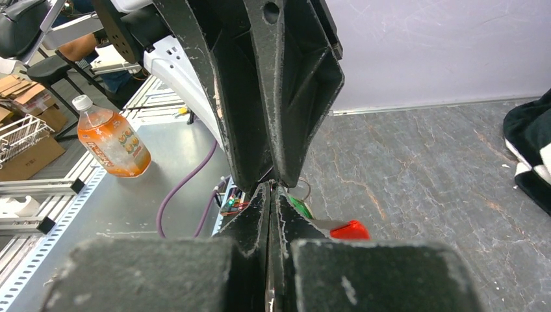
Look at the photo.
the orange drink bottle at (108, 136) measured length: 0.200 m
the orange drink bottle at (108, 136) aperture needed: 0.103 m
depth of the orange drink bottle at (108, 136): 0.565 m
